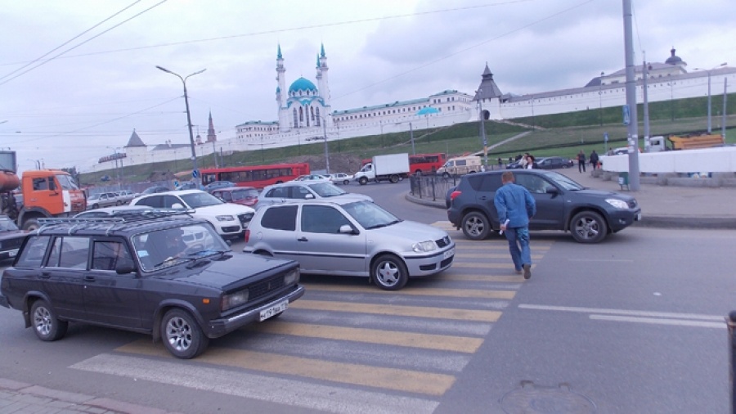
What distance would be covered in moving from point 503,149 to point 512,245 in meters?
67.6

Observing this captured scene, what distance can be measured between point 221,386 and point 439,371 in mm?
2207

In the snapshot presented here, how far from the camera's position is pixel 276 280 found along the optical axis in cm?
688

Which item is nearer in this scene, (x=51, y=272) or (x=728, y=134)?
(x=51, y=272)

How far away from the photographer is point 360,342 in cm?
639

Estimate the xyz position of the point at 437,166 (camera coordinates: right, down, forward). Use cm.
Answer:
(768, -445, 5872)

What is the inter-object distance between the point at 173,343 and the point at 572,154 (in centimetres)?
6316

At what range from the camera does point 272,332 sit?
705cm

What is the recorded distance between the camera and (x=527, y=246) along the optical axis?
8.90 metres

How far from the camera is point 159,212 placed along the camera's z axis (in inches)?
327

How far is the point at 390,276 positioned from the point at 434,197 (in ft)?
52.7

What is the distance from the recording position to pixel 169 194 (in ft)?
57.2

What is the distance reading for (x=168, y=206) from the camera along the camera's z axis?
56.4 feet

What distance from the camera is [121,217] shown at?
7.77 m

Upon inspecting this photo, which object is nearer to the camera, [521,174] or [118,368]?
[118,368]

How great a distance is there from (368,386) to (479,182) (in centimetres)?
922

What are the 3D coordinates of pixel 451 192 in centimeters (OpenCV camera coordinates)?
(246, -42, 1588)

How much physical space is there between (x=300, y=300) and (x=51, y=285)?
3505mm

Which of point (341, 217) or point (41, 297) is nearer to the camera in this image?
point (41, 297)

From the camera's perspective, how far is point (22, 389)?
5668 millimetres

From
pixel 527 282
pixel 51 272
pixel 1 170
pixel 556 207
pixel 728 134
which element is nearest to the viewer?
pixel 51 272

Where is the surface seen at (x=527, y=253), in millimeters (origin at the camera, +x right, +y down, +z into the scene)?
(2647, 769, 8898)

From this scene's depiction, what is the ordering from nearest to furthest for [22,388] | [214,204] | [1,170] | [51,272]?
[22,388] → [51,272] → [214,204] → [1,170]
